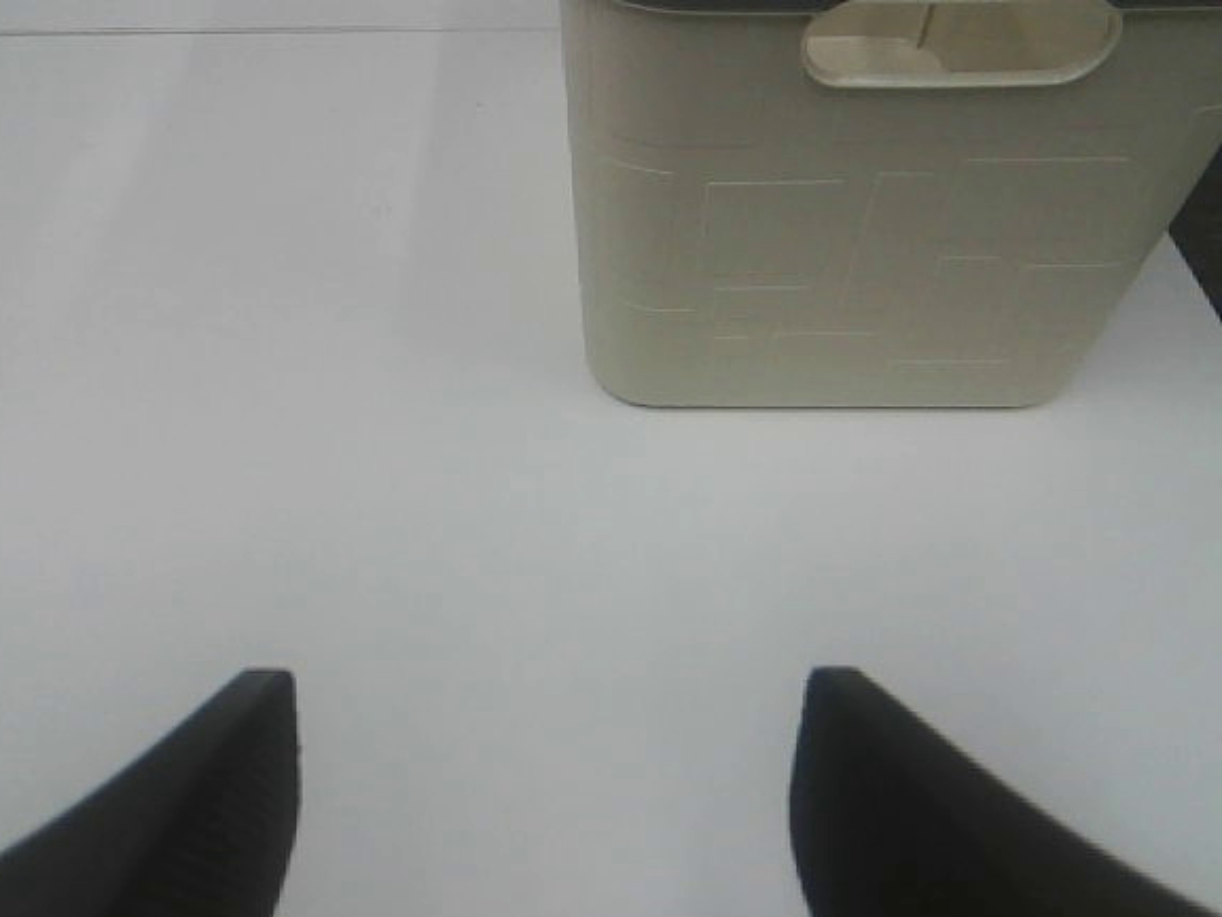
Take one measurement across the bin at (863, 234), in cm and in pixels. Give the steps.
Real size: about 19.2 cm
Edge pixels: (574, 204), (1180, 204)
Size in the image = 1180 - 574 = 606 px
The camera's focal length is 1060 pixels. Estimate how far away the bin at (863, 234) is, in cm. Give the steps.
Depth = focal length * real size / size in the image = 1060 * 19.2 / 606 = 33.6 cm
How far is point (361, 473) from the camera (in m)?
0.40
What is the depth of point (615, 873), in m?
0.31
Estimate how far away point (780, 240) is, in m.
0.35
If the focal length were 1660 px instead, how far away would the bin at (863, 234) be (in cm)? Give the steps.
Depth = focal length * real size / size in the image = 1660 * 19.2 / 606 = 52.6 cm
